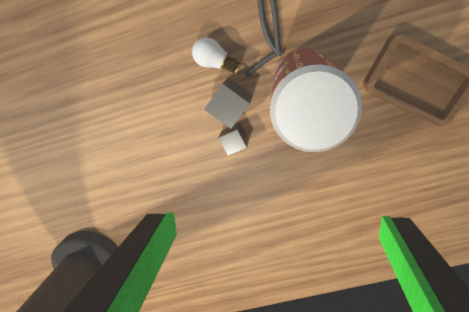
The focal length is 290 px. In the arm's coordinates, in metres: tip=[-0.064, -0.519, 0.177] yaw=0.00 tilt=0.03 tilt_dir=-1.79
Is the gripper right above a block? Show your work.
Block: at (228, 102)
Spot straight below the gripper: (279, 111)
Offset right in the image: about -0.052 m
Offset up in the image: about -0.019 m, after correcting for the viewing angle (in raw pixels, the point is above the landing spot)
Image right, in the arm's axes = (cos(yaw), sin(yaw)) = (cos(0.00), sin(0.00)) = (1.000, 0.000)
Image up, in the arm's axes = (-sin(yaw), cos(yaw)) = (0.000, 1.000)
Move = offset right * image right + offset up * image up = -0.052 * (1.000, 0.000) + (-0.019) * (0.000, 1.000) = (-0.052, -0.019) m
Target = tip + move = (-0.064, -0.519) + (-0.052, -0.019) = (-0.116, -0.538) m
Length of the move = sqrt((-0.052)^2 + (-0.019)^2) = 0.055 m
Lined up (within 0.02 m)? 0.055 >= 0.02, so no
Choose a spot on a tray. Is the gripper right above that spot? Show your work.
Tray: at (420, 80)
Spot straight below the gripper: (279, 111)
Offset right in the image: about 0.152 m
Offset up in the image: about -0.001 m
Image right, in the arm's axes = (cos(yaw), sin(yaw)) = (cos(0.00), sin(0.00)) = (1.000, 0.000)
Image up, in the arm's axes = (-sin(yaw), cos(yaw)) = (0.000, 1.000)
Move = offset right * image right + offset up * image up = 0.152 * (1.000, 0.000) + (-0.001) * (0.000, 1.000) = (0.152, -0.001) m
Target = tip + move = (-0.064, -0.519) + (0.152, -0.001) = (0.088, -0.520) m
Length of the move = sqrt(0.152^2 + (-0.001)^2) = 0.152 m
Lined up (within 0.02 m)? 0.152 >= 0.02, so no
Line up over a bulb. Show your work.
Bulb: at (213, 56)
Spot straight below the gripper: (279, 111)
Offset right in the image: about -0.066 m
Offset up in the image: about 0.026 m
Image right, in the arm's axes = (cos(yaw), sin(yaw)) = (cos(0.00), sin(0.00)) = (1.000, 0.000)
Image up, in the arm's axes = (-sin(yaw), cos(yaw)) = (0.000, 1.000)
Move = offset right * image right + offset up * image up = -0.066 * (1.000, 0.000) + 0.026 * (0.000, 1.000) = (-0.066, 0.026) m
Target = tip + move = (-0.064, -0.519) + (-0.066, 0.026) = (-0.130, -0.493) m
Length of the move = sqrt((-0.066)^2 + 0.026^2) = 0.071 m
Lined up to begin with (within 0.02 m)? 0.071 >= 0.02, so no
